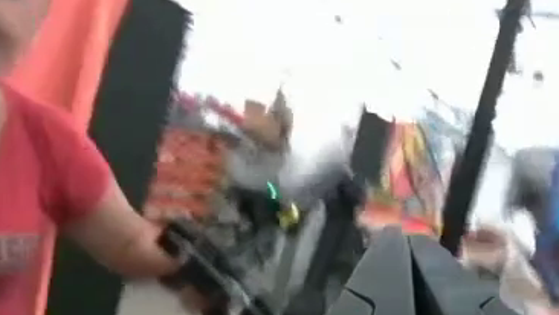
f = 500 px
Looking through the camera, point (158, 58) is about 67.4in away.
Looking through the camera, point (145, 100) is about 68.0in away.
Looking through the camera, point (205, 152) is about 162.1in away.
Looking through the camera, point (462, 308) is about 2.8in away.
Looking through the camera, point (494, 58) is about 26.2in away.
Looking through the camera, point (484, 98) is about 26.9in away.
